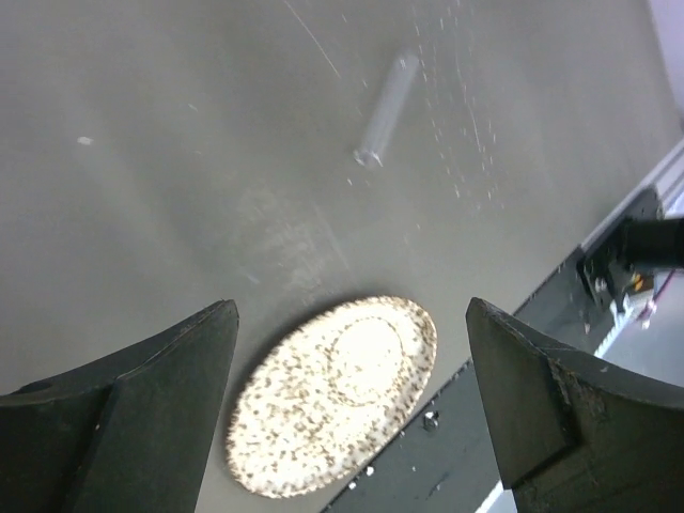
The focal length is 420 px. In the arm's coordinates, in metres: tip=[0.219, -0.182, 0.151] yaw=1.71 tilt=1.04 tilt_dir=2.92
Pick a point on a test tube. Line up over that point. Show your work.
Test tube: pixel (381, 127)
Going straight down, the gripper lands at: (242, 299)
Gap right in the picture ≈ 0.106 m
Gap up in the picture ≈ 0.132 m
Picture right, in the arm's axes = (cos(yaw), sin(yaw)) = (cos(1.71), sin(1.71)) = (-0.139, 0.990)
Picture up, in the arm's axes = (-sin(yaw), cos(yaw)) = (-0.990, -0.139)
Move = gap right × picture right + gap up × picture up = 0.106 × (-0.139, 0.990) + 0.132 × (-0.990, -0.139) = (-0.145, 0.087) m
New position = tip + move = (0.219, -0.182) + (-0.145, 0.087) = (0.074, -0.095) m
Length of the move = √((-0.145)² + 0.087²) = 0.169 m
Lined up to begin with (within 0.02 m)? 0.169 ≥ 0.02, so no
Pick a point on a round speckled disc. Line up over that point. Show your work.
Round speckled disc: pixel (340, 385)
Going straight down, the gripper lands at: (242, 299)
Gap right in the picture ≈ 0.071 m
Gap up in the picture ≈ -0.063 m
Picture right, in the arm's axes = (cos(yaw), sin(yaw)) = (cos(1.71), sin(1.71)) = (-0.139, 0.990)
Picture up, in the arm's axes = (-sin(yaw), cos(yaw)) = (-0.990, -0.139)
Move = gap right × picture right + gap up × picture up = 0.071 × (-0.139, 0.990) + (-0.063) × (-0.990, -0.139) = (0.053, 0.079) m
New position = tip + move = (0.219, -0.182) + (0.053, 0.079) = (0.272, -0.103) m
Length of the move = √(0.053² + 0.079²) = 0.095 m
Lined up to begin with (within 0.02 m)? 0.095 ≥ 0.02, so no
